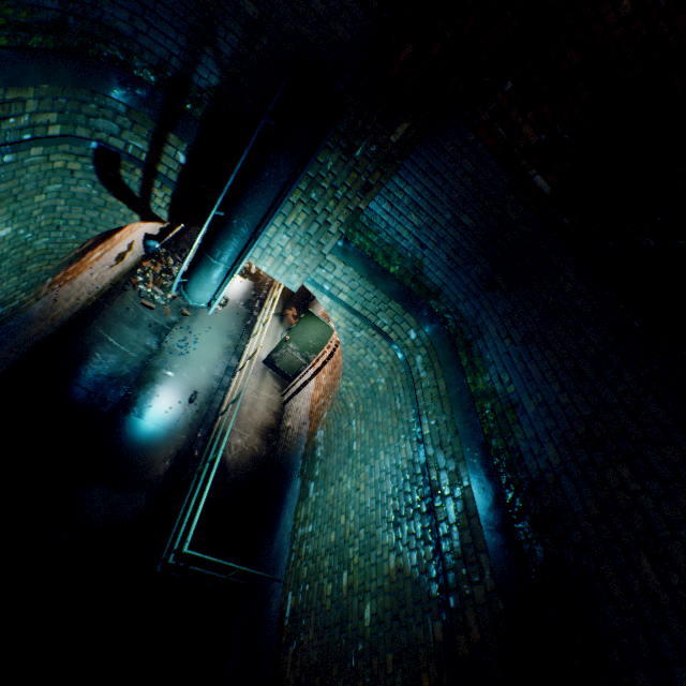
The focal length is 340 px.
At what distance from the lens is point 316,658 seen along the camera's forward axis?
351 centimetres

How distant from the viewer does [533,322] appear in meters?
3.53

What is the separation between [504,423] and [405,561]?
1606 millimetres

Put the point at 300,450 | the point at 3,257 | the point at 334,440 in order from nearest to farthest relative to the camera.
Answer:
the point at 3,257, the point at 334,440, the point at 300,450

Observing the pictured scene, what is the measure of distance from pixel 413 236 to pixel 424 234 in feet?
0.46

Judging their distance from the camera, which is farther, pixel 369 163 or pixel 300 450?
pixel 300 450

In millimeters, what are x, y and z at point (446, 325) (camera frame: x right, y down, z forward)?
(1363, -233, 4520)

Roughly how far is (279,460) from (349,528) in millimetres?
3107

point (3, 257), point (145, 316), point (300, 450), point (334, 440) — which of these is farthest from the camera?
point (145, 316)

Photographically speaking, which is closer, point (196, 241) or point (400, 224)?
point (196, 241)

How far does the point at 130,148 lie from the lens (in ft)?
11.8

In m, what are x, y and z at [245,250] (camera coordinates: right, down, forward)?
(-1.08, -1.03, 3.82)

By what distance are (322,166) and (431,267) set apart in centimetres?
178

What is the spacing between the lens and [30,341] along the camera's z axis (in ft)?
17.5

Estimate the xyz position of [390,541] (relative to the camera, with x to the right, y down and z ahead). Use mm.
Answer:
(492, 2049, 3535)

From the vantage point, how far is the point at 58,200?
3650 mm

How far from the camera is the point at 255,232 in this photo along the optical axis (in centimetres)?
363

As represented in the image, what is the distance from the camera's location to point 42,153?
122 inches

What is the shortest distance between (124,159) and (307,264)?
7.23 feet

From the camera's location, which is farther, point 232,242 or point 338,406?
point 338,406

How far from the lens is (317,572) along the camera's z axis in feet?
13.8

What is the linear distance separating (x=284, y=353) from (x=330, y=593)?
5383 millimetres

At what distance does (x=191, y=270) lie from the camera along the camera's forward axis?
3945mm
